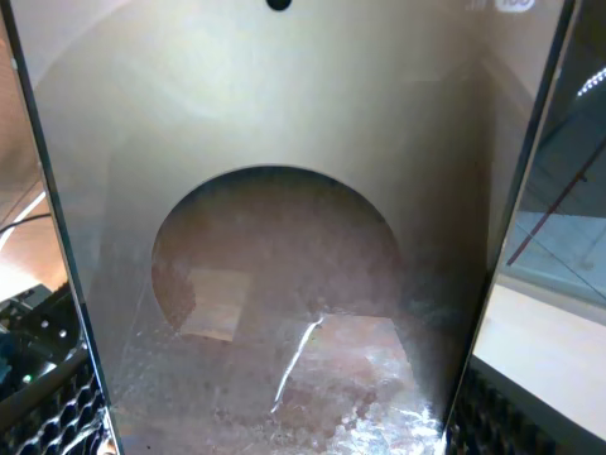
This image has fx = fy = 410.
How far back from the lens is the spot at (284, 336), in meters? 0.086
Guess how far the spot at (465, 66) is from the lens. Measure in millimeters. 64
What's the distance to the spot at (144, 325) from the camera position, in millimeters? 84
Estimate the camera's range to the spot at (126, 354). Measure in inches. 3.4
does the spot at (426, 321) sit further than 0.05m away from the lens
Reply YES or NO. YES
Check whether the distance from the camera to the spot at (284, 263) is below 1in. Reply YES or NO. NO
